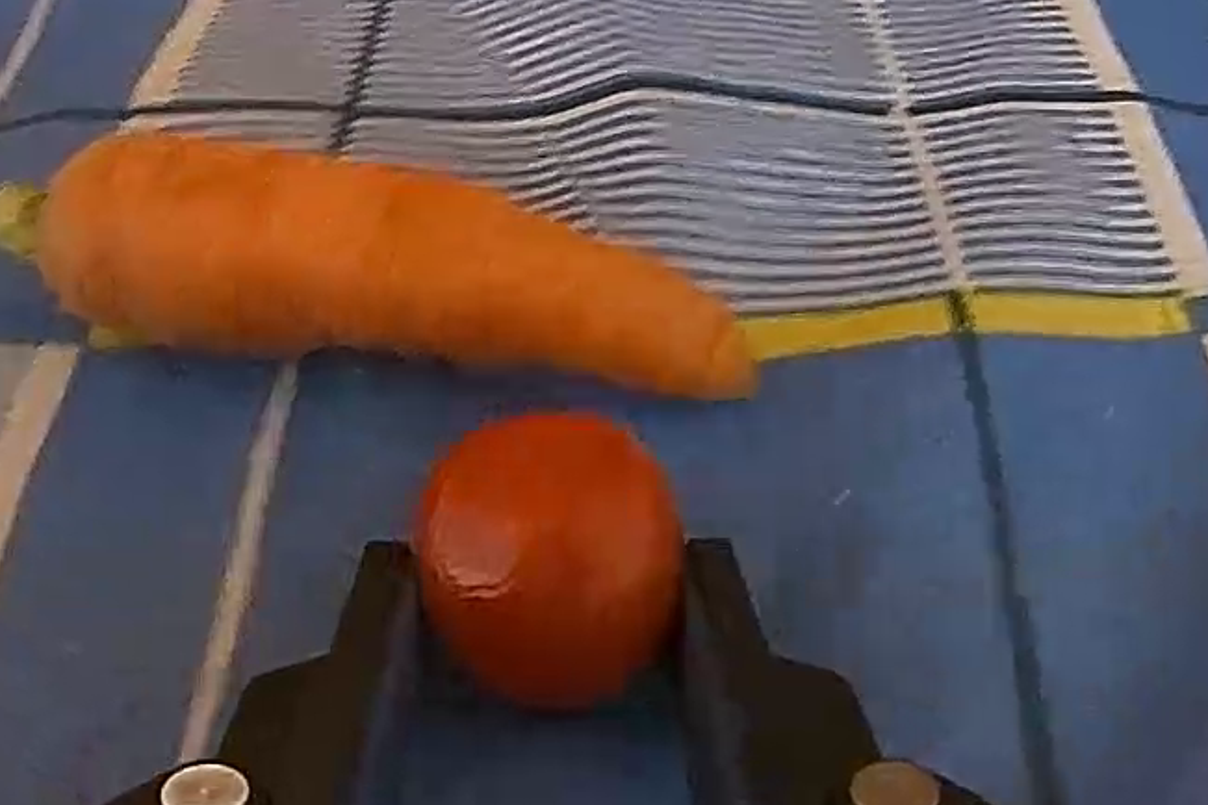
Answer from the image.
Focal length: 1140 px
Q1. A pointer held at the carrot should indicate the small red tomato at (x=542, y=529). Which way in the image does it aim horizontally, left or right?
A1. right

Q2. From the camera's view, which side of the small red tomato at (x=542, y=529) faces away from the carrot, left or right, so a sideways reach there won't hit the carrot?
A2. right

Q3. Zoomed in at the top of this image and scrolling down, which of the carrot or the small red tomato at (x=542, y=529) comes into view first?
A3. the carrot

